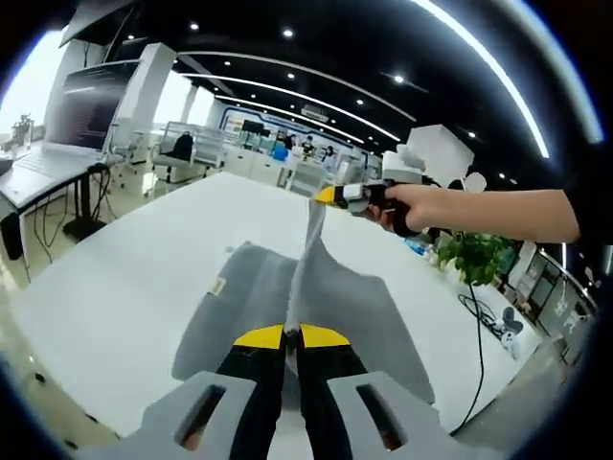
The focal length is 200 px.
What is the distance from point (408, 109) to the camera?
3116 millimetres

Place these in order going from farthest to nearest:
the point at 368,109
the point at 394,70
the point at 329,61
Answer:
the point at 368,109, the point at 329,61, the point at 394,70

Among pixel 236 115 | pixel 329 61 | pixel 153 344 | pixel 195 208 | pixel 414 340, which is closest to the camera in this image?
pixel 153 344

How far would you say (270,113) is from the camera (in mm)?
5077

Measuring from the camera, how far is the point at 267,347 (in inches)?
3.27

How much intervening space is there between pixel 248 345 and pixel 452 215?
255 mm

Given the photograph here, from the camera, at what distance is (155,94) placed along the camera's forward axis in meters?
2.58

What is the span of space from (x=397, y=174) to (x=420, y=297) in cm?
42.3

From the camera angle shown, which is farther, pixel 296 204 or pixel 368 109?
pixel 368 109

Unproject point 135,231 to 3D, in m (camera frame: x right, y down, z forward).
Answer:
(-0.337, -0.004, 0.318)

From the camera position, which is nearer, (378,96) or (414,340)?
(414,340)

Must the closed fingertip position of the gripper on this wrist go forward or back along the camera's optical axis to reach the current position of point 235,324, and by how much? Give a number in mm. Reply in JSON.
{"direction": "forward", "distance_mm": 122}

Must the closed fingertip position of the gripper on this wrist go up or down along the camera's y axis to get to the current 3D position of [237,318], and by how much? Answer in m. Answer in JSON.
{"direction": "down", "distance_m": 0.068}

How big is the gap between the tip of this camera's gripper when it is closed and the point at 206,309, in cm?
18.6

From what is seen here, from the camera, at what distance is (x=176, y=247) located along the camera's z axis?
1.109ft

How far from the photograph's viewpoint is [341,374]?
63mm

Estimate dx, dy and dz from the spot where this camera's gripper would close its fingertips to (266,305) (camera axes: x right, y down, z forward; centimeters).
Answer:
(-4.9, 6.3, 17.9)

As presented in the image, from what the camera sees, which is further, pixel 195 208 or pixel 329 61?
pixel 329 61

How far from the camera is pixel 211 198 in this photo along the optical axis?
0.63 m

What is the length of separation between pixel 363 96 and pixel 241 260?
4702 mm

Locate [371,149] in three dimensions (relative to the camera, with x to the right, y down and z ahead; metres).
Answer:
(2.083, -2.408, 5.286)

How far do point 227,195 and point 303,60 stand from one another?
12.425 ft

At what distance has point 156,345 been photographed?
162mm

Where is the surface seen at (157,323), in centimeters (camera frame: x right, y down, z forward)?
(-17.6, 11.2, 18.8)

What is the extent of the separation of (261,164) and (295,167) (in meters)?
0.49

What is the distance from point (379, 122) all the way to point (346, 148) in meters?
1.23

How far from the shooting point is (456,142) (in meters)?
2.68
